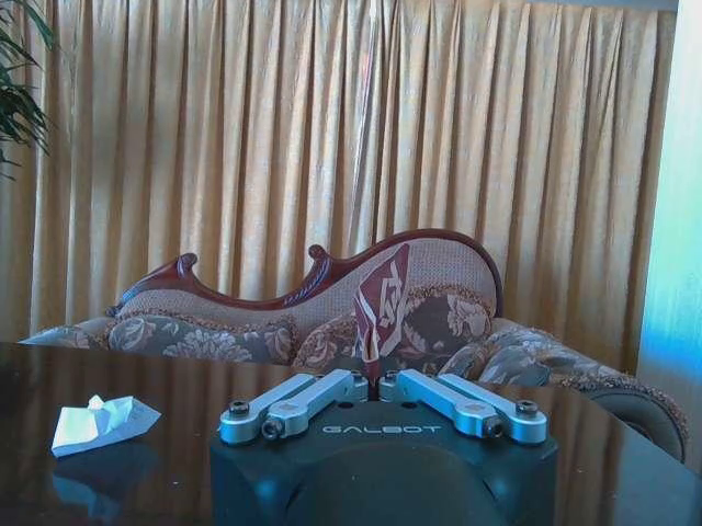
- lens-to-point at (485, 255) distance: 1.84 meters
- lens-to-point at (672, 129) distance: 1.89 meters
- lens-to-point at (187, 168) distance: 2.38 meters
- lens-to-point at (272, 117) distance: 2.33 meters
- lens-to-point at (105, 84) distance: 2.34 meters
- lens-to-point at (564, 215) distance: 2.38 meters
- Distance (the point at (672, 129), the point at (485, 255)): 1.03 meters
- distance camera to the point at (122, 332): 1.58 meters
